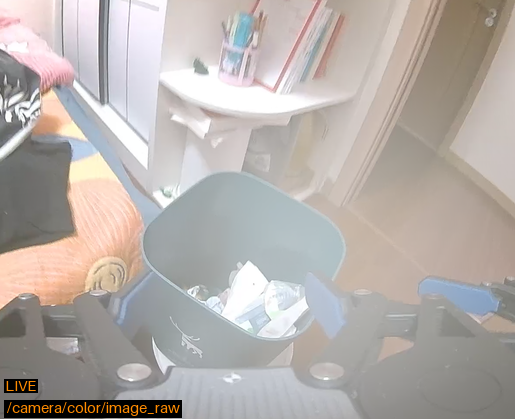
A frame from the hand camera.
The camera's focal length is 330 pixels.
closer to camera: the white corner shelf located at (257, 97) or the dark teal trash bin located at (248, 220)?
The dark teal trash bin, it seems.
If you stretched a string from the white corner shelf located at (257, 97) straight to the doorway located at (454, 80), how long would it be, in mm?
approx 1547 mm
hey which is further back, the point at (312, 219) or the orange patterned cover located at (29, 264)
The point at (312, 219), it's more distant.
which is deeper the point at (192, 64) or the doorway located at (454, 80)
The doorway located at (454, 80), I'd say.
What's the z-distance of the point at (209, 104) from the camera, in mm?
Its depth is about 689 mm.
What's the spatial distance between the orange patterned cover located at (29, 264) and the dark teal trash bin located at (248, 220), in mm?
Straight line: 340 mm.
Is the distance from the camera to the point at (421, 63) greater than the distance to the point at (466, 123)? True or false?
false
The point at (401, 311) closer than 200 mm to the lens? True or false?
true
